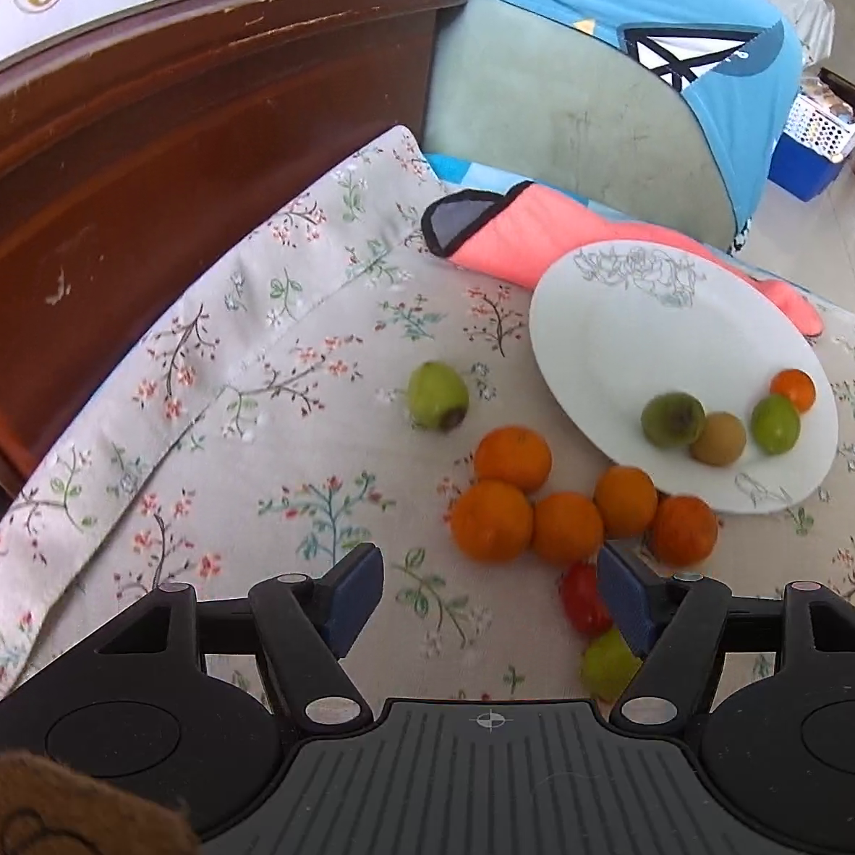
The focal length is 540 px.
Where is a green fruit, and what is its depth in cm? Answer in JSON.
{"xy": [437, 391], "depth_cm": 24.6}
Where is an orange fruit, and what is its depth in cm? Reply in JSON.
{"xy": [513, 453], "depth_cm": 22.9}
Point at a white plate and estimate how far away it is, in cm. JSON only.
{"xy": [630, 322], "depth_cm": 32.1}
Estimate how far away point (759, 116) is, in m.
0.355
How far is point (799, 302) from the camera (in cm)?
37.1
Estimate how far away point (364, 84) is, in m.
0.329
